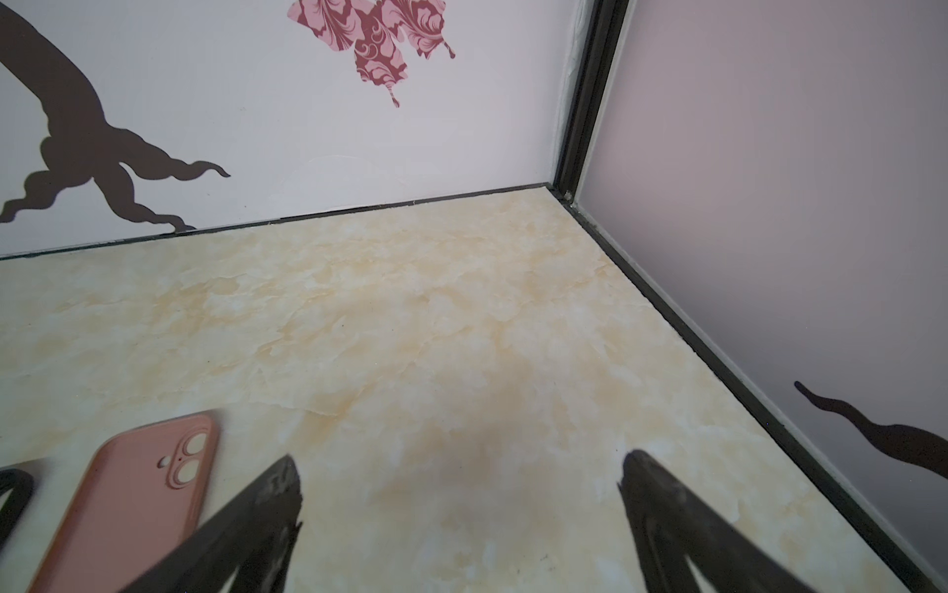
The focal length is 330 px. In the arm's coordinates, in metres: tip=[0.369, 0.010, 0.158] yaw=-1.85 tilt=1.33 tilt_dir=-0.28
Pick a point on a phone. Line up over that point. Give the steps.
Phone: at (133, 509)
Going straight down, the gripper lands at: (457, 582)
Gap right in the image ≈ -0.203 m
Gap up in the image ≈ 0.033 m
Image right, in the arm's axes = (cos(yaw), sin(yaw)) = (cos(-1.85), sin(-1.85)) = (-0.276, -0.961)
Image up, in the arm's axes = (-sin(yaw), cos(yaw)) = (0.961, -0.276)
Move = gap right × image right + gap up × image up = -0.203 × (-0.276, -0.961) + 0.033 × (0.961, -0.276) = (0.088, 0.186) m
Goal = tip + move = (0.369, 0.010) + (0.088, 0.186) = (0.457, 0.196) m
Length of the move = √(0.088² + 0.186²) = 0.206 m
Lined up to begin with (within 0.02 m)? 0.206 ≥ 0.02, so no
